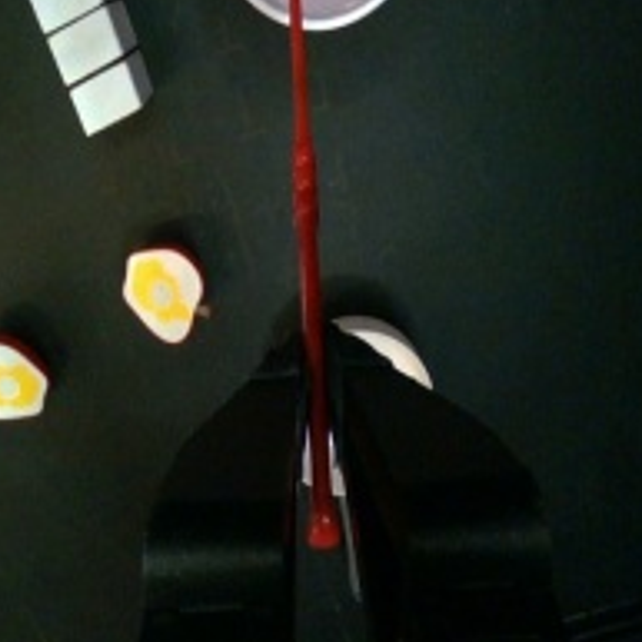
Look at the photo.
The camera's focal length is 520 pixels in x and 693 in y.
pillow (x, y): Not in frame.
